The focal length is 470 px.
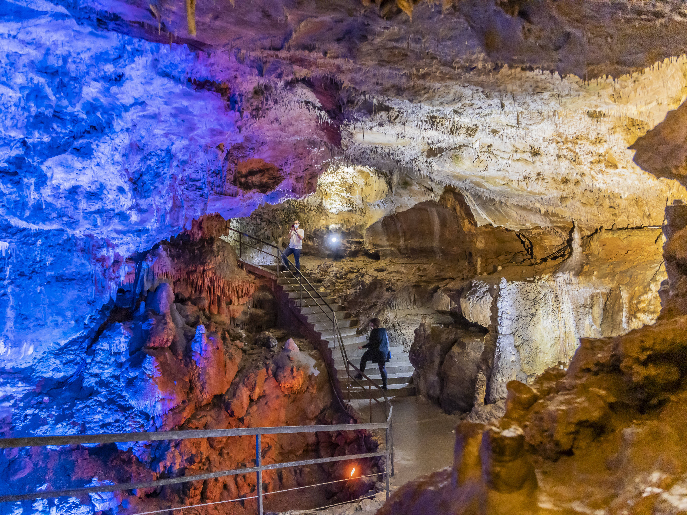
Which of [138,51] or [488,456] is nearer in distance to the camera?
[488,456]

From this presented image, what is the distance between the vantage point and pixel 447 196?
1174 centimetres

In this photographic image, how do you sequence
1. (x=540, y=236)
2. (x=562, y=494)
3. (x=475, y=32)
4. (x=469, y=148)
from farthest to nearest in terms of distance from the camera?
(x=540, y=236)
(x=469, y=148)
(x=475, y=32)
(x=562, y=494)

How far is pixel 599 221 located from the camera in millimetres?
9827

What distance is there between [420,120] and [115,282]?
5.50m

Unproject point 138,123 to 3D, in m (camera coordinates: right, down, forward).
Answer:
(-2.50, -1.64, 5.76)

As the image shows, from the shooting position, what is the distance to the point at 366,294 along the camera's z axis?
38.9 ft

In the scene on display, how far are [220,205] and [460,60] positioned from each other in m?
5.37

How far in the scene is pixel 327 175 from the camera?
12224 millimetres

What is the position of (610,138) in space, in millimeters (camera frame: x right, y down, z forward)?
(3726, -1659, 6623)

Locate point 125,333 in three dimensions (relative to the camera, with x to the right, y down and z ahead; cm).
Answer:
(-363, 126, 785)

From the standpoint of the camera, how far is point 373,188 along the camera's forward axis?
12.0 metres

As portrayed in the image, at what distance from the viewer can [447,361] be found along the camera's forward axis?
28.7 ft

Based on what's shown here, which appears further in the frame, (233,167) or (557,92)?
(233,167)

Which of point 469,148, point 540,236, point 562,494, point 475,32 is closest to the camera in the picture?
point 562,494

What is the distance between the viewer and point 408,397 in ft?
30.7

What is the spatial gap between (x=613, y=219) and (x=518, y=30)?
679 cm

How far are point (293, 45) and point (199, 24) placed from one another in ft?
2.85

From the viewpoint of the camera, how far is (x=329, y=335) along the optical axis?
32.5ft

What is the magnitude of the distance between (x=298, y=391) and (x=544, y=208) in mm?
6227

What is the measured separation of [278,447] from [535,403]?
7.08 meters

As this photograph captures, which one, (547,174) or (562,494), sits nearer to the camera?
(562,494)

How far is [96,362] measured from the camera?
775 cm
